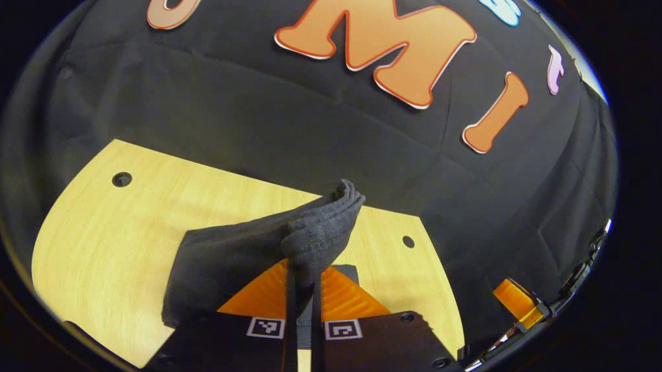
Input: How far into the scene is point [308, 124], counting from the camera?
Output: 44 centimeters.
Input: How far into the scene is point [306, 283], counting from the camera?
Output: 12 centimeters.
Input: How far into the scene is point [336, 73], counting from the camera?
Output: 35 centimeters.
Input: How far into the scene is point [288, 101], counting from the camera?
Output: 39 centimeters.
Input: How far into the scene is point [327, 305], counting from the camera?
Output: 9 centimeters.
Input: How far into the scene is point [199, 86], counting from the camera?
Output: 33 centimeters.
